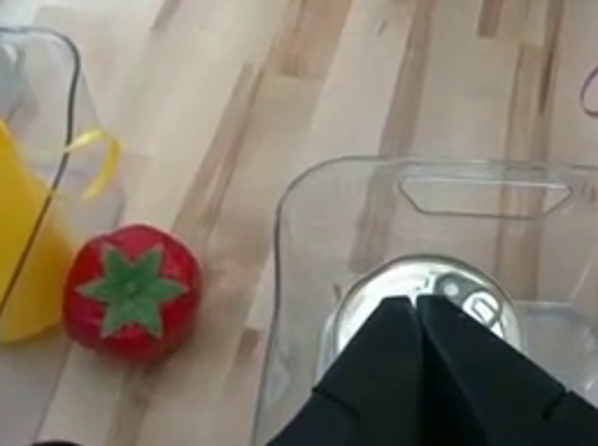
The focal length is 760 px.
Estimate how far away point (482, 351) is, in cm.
8.6
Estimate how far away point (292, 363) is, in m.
0.379
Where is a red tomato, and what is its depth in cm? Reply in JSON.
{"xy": [133, 289], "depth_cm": 34.5}
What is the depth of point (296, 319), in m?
0.392
